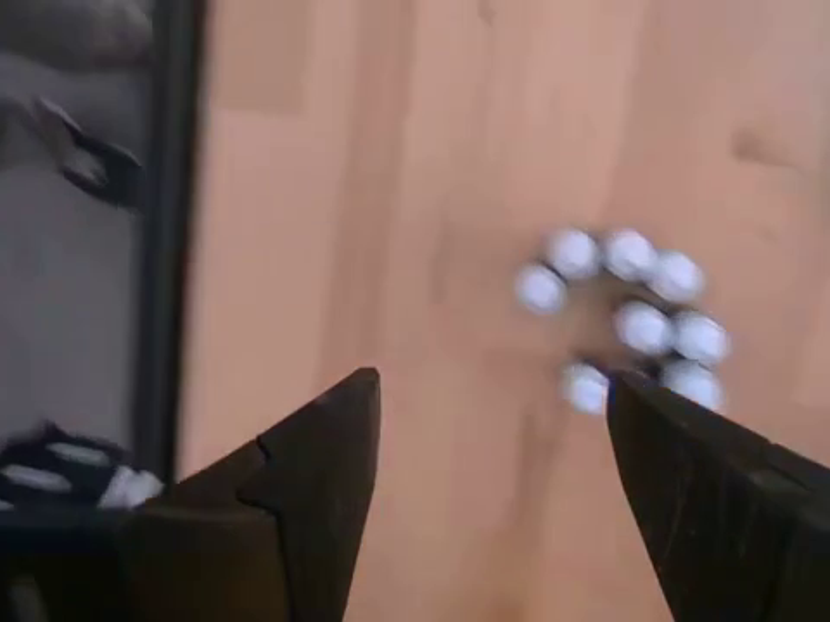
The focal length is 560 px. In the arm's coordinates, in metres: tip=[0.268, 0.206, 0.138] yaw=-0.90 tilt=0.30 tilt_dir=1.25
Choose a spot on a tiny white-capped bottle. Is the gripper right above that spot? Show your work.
Tiny white-capped bottle: pixel (701, 346)
Going straight down, the gripper lands at: (528, 319)
Error right in the picture ≈ 0.065 m
Error up in the picture ≈ -0.004 m
Picture right, in the arm's axes = (cos(yaw), sin(yaw)) = (cos(-0.90), sin(-0.90)) = (0.622, -0.783)
Picture up, in the arm's axes = (-sin(yaw), cos(yaw)) = (0.783, 0.622)
Move = error right × picture right + error up × picture up = 0.065 × (0.622, -0.783) + (-0.004) × (0.783, 0.622) = (0.037, -0.053) m
Target = tip + move = (0.268, 0.206) + (0.037, -0.053) = (0.305, 0.153) m
Length of the move = √(0.037² + (-0.053)²) = 0.065 m
Lined up (within 0.02 m)? 0.065 ≥ 0.02, so no
